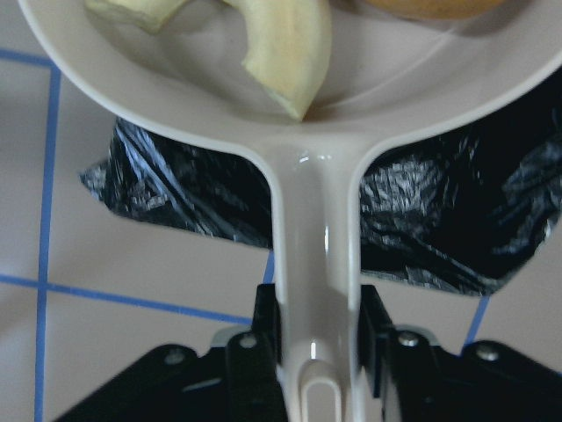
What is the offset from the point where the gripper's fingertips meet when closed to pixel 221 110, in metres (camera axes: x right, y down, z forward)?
(-0.043, -0.085, 0.034)

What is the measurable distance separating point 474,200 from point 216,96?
0.17 metres

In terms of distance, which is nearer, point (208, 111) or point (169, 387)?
point (169, 387)

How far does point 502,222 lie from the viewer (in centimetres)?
24.5

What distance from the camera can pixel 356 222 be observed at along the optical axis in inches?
5.74

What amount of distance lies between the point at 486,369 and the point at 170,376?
7.7 centimetres

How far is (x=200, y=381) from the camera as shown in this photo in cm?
10.1

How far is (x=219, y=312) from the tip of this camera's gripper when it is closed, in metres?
0.26

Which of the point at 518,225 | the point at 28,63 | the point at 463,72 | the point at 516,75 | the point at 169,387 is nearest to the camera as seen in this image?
the point at 169,387

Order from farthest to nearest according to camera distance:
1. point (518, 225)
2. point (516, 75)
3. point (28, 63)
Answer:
point (28, 63) → point (518, 225) → point (516, 75)

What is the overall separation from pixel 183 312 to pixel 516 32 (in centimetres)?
35.2

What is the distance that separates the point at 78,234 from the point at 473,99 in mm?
359

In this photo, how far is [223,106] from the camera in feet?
0.64

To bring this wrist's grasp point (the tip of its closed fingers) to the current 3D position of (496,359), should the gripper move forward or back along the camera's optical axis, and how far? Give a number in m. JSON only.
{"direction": "back", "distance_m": 0.058}

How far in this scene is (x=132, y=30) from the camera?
0.19 meters

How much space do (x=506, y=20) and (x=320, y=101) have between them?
0.09 meters

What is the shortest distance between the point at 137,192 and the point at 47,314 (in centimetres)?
21.5

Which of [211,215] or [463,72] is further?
[211,215]

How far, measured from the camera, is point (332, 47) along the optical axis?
0.643ft

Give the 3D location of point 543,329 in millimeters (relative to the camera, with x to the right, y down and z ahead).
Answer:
(252, 118, 404)

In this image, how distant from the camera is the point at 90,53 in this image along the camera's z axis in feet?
0.53

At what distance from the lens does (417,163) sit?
0.27 metres

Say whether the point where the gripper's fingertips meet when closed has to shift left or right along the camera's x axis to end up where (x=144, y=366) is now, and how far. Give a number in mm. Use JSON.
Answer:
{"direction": "left", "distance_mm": 47}

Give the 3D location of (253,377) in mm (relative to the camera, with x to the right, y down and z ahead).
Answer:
(-8, 37, 89)

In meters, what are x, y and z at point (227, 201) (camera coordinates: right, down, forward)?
(-0.041, -0.005, 0.279)

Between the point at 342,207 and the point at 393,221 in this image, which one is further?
the point at 393,221

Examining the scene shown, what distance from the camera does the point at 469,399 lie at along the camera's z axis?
93 millimetres
